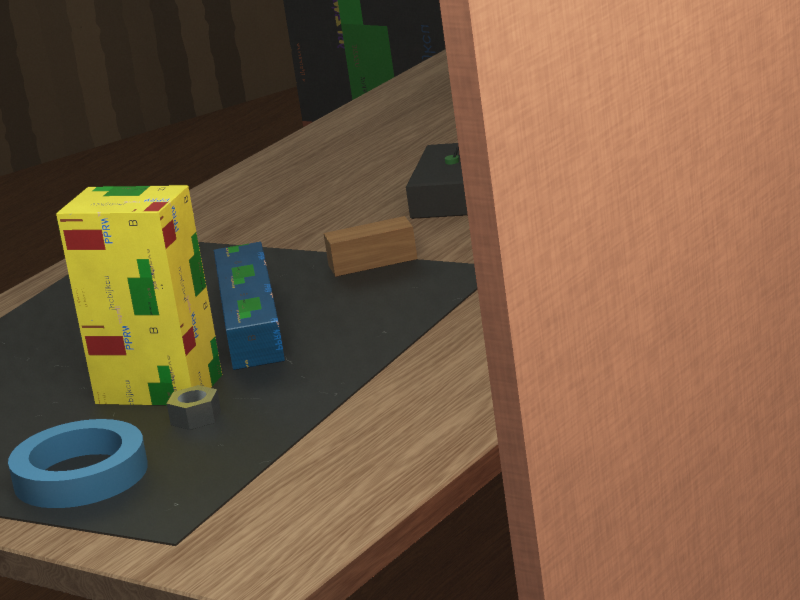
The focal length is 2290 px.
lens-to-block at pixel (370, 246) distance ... 2.2 meters
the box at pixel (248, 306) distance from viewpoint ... 2.0 meters
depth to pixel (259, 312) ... 2.0 meters
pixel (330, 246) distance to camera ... 2.2 meters
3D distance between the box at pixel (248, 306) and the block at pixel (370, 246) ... 0.2 meters
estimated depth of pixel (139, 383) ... 2.0 meters
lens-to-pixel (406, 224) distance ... 2.2 meters
